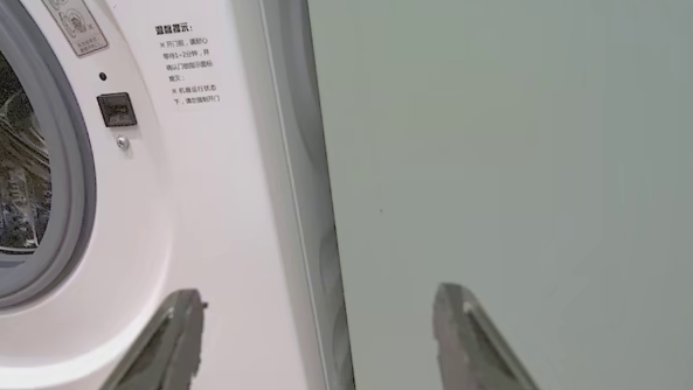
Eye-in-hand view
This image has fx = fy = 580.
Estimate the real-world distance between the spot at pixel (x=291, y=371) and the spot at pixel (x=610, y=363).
approximately 233 mm

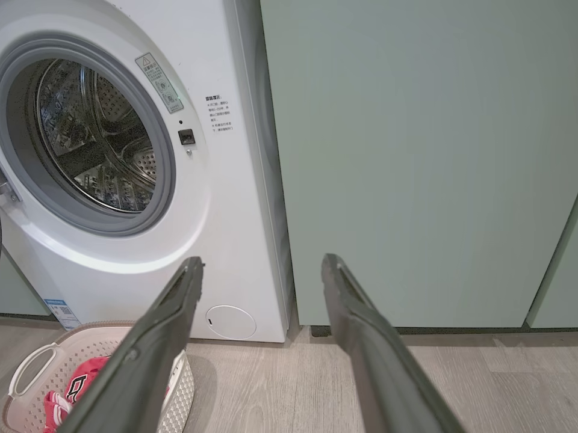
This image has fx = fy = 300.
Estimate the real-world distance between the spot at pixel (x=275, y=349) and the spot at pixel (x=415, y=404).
approximately 656 mm

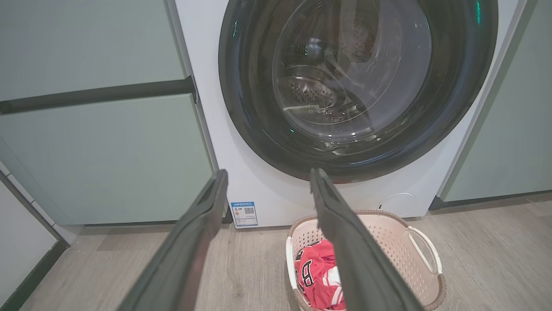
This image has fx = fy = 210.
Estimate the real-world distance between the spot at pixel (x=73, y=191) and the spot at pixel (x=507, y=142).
approximately 1176 mm

